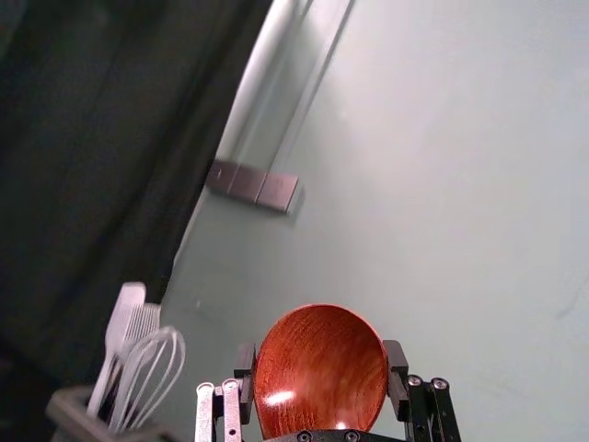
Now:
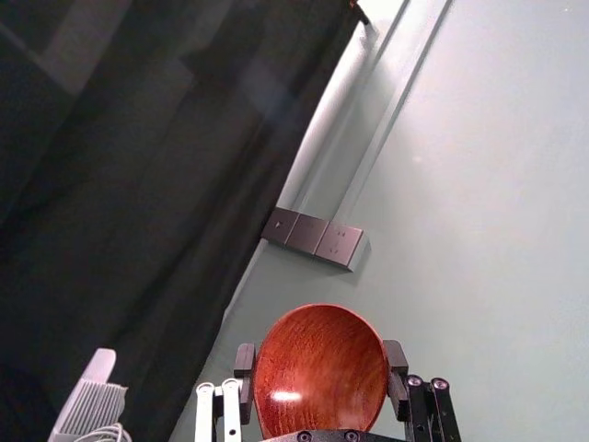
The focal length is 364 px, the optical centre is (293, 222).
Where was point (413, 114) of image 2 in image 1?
[339, 71]
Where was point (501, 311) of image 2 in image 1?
[406, 239]
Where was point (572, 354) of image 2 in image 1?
[452, 266]
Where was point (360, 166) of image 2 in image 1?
[292, 119]
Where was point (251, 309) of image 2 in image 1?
[200, 253]
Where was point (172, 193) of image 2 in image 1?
[115, 147]
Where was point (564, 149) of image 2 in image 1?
[456, 110]
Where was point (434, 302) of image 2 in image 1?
[358, 236]
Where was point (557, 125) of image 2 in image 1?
[452, 89]
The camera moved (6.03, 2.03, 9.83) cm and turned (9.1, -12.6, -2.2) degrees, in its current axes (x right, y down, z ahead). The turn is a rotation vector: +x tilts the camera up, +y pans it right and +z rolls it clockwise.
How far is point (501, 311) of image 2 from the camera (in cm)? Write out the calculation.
In image 1: (406, 239)
Lens distortion: small
With the camera's turn undone = (406, 239) rotated by (-9.1, 12.6, 2.2) degrees = (504, 310)
Shift in x = 504 - 501 = 3 px, too small to triangulate
Estimated depth ≈ 60.3 cm
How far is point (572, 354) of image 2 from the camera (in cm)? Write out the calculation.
In image 1: (452, 266)
Lens distortion: small
With the camera's turn undone = (452, 266) rotated by (-9.1, 12.6, 2.2) degrees = (565, 346)
Shift in y = 346 - 354 = -8 px, too small to triangulate
Estimated depth ≈ 53.2 cm
